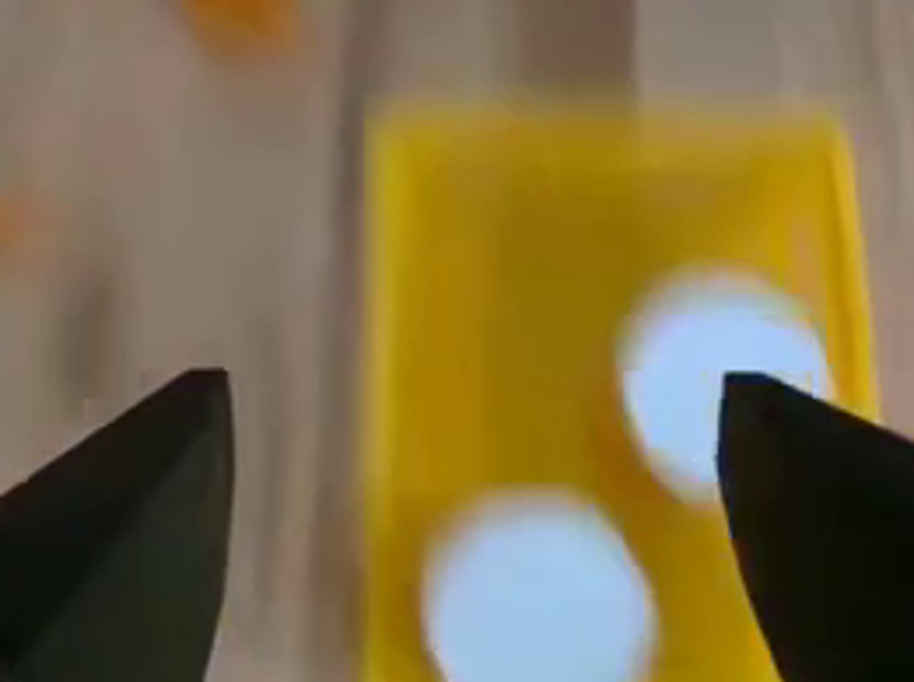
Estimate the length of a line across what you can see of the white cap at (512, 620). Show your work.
True size ≈ 4.7 cm
Endpoints: (425, 620), (656, 620)
Size in the image = 656 − 425 = 231 px
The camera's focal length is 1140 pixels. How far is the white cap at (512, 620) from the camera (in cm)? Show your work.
Depth = focal length × true size / size in the image = 1140 × 4.7 / 231 = 23.2 cm
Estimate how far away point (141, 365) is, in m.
0.310
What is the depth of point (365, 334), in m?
0.314
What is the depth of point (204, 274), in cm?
31.8
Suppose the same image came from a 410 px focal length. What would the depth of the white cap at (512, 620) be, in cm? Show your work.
Depth = focal length × true size / size in the image = 410 × 4.7 / 231 = 8.3 cm
